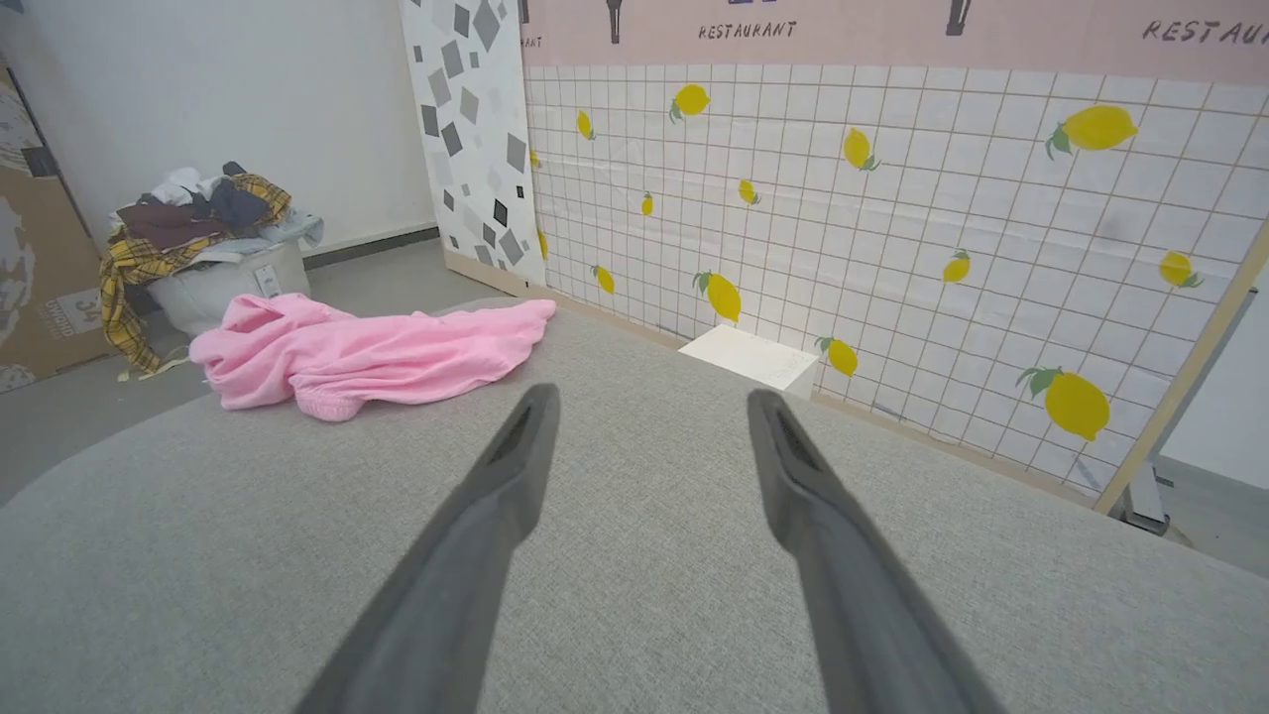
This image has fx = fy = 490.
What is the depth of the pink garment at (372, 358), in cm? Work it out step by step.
Actual size ≈ 28.4 cm
Endpoints: (189, 354), (520, 362)
Size in the image = √((520 - 189)² + (362 - 354)²) = 331 px
Depth = focal length × actual size / size in the image = 490 × 28.4 / 331 = 42.0 cm
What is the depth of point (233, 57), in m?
1.435
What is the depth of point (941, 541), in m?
0.283
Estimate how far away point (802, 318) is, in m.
0.928
